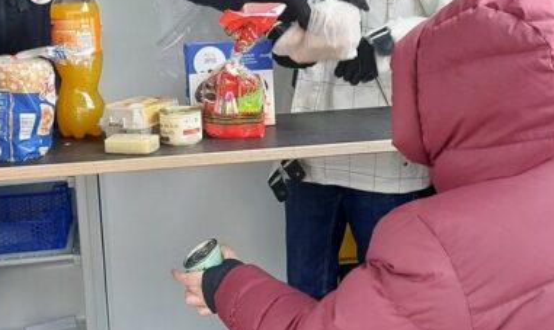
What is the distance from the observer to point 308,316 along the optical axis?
1239 millimetres

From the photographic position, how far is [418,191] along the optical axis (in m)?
2.15

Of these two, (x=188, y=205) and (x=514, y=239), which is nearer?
(x=514, y=239)

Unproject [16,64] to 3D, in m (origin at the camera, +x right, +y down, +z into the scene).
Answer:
(-0.47, -0.18, 1.53)

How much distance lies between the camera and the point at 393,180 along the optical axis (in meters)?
2.07

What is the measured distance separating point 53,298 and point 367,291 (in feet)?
6.32

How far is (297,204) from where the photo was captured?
2.28m

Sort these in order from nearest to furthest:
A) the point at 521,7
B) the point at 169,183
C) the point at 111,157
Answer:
the point at 521,7 < the point at 111,157 < the point at 169,183

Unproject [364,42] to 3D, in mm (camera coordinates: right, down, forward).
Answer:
(198, -279, 1947)

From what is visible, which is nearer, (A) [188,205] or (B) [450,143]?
(B) [450,143]

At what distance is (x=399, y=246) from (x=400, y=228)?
3 cm

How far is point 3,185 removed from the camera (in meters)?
2.70

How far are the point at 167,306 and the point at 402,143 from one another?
1.65 m

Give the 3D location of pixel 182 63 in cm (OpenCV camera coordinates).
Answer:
(-28, -30, 250)

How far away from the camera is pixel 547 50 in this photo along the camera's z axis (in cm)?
102

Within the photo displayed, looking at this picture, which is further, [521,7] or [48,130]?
[48,130]

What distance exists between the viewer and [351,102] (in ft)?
6.97

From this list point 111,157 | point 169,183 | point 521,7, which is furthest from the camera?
point 169,183

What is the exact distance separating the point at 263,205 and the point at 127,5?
0.74 m

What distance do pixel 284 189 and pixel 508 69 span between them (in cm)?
128

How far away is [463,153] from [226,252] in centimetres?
55

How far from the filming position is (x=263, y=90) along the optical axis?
181cm

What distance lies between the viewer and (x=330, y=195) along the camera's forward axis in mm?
2242
